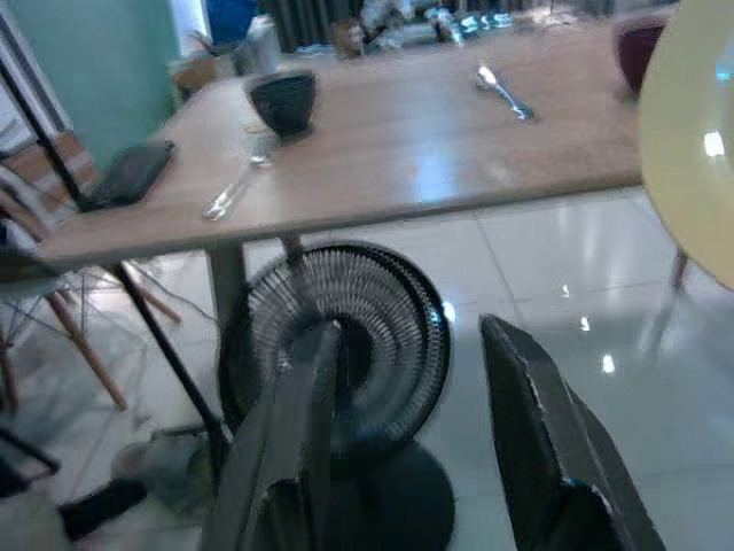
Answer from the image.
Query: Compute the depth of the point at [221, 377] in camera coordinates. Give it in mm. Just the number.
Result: 567
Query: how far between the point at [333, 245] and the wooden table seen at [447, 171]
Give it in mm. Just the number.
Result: 203
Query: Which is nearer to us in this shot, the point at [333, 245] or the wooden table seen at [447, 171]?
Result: wooden table seen at [447, 171]
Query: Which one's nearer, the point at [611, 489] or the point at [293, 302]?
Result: point at [611, 489]
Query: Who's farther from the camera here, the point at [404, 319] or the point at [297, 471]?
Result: point at [404, 319]
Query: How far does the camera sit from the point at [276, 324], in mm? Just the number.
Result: 589
